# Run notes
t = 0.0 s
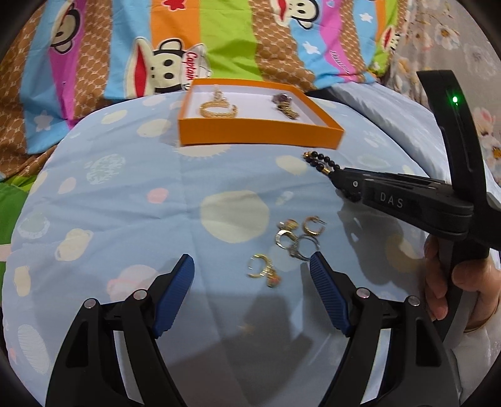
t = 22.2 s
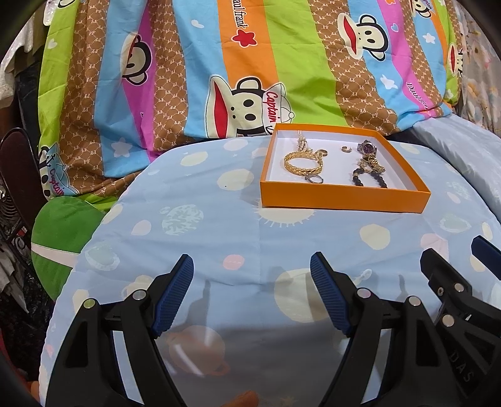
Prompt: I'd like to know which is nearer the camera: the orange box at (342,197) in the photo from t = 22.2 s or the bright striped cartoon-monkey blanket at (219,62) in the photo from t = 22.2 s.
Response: Of the bright striped cartoon-monkey blanket at (219,62) in the photo from t = 22.2 s and the orange box at (342,197) in the photo from t = 22.2 s, the one nearer the lens is the orange box.

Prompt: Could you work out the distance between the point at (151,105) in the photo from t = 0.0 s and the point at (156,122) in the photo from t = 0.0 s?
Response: In the real scene, the point at (151,105) in the photo from t = 0.0 s and the point at (156,122) in the photo from t = 0.0 s are separated by 0.079 m, point to point.

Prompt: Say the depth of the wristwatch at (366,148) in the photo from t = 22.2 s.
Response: The distance between the lens and the wristwatch at (366,148) in the photo from t = 22.2 s is 0.280 m.

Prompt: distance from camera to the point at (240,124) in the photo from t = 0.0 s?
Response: From the lens, the point at (240,124) in the photo from t = 0.0 s is about 0.196 m away.

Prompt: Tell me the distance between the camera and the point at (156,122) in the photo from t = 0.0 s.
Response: The distance from the camera to the point at (156,122) in the photo from t = 0.0 s comes out to 0.236 m.

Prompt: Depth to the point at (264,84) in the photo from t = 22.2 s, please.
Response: The depth of the point at (264,84) in the photo from t = 22.2 s is 0.411 m.

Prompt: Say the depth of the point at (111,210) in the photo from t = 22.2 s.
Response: Seen from the camera, the point at (111,210) in the photo from t = 22.2 s lies at a depth of 0.246 m.

